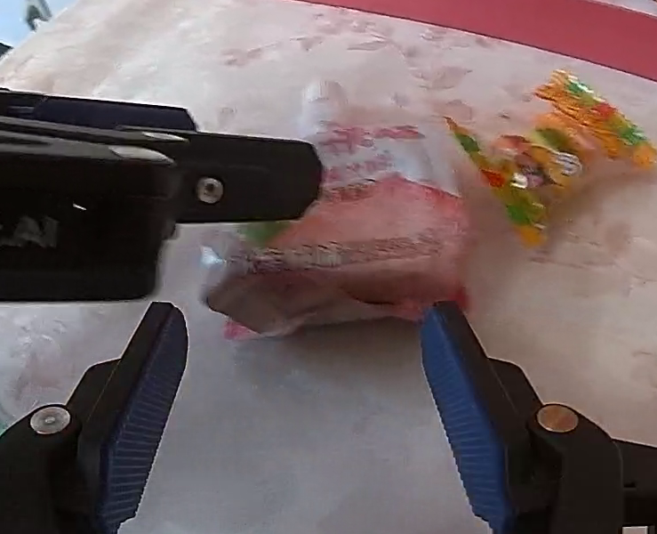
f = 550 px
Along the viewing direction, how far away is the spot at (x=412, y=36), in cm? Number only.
21.9

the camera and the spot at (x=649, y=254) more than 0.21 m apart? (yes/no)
No.

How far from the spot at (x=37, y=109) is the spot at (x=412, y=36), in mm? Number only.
158

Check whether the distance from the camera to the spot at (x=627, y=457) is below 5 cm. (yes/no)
No.

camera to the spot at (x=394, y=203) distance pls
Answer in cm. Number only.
14.0

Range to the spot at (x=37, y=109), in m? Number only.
0.130

